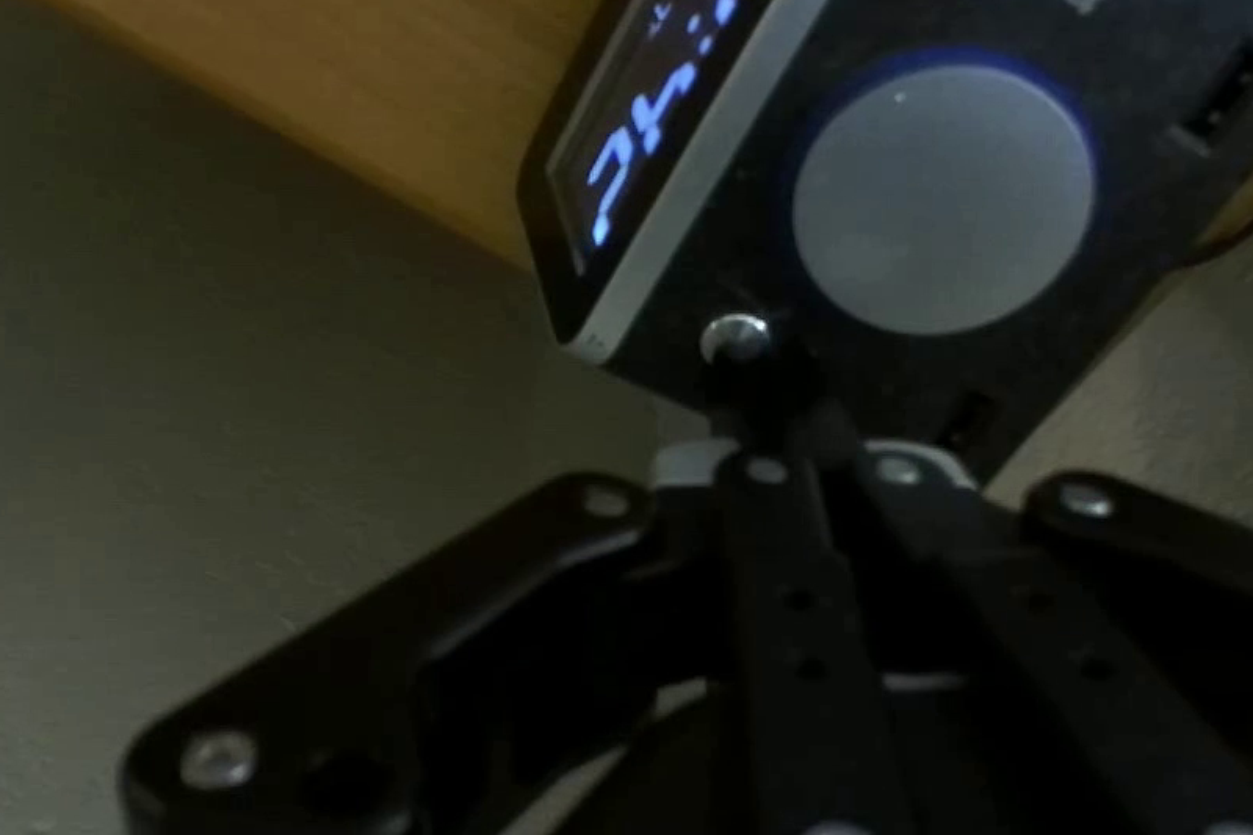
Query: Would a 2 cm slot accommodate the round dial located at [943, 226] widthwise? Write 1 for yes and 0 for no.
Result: 0
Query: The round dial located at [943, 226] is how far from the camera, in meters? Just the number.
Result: 0.156
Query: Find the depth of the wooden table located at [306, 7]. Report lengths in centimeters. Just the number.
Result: 21.7
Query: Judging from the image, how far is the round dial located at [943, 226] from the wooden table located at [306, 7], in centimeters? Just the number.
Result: 12.5
